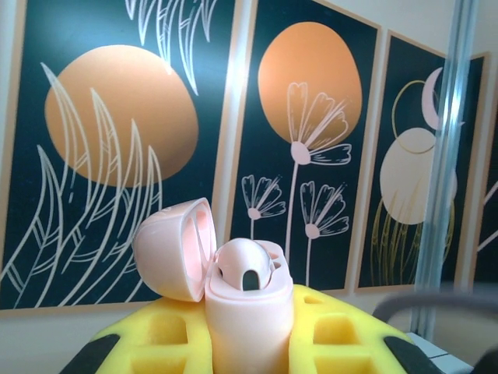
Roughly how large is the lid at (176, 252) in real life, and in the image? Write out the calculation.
Actual size ≈ 2.3 cm
Edge pixels: (167, 208), (186, 301)
Size in the image = √((186 - 167)² + (301 - 208)²) = 95 px
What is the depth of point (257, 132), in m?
0.598
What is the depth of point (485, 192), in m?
0.736
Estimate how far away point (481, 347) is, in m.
0.707
